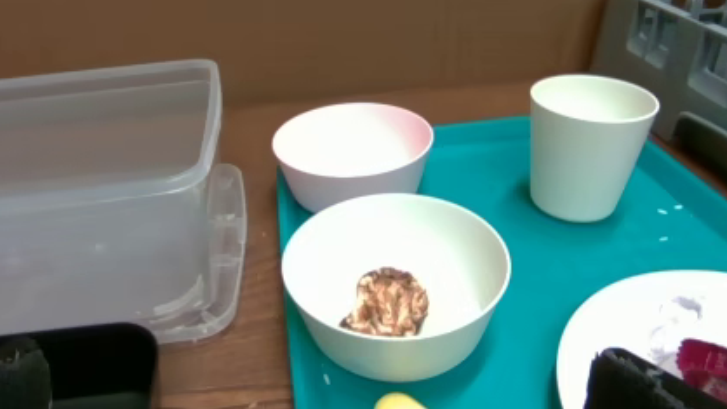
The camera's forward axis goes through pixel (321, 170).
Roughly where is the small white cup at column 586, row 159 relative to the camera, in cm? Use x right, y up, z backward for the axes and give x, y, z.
(16.8, 0.7, -35.5)
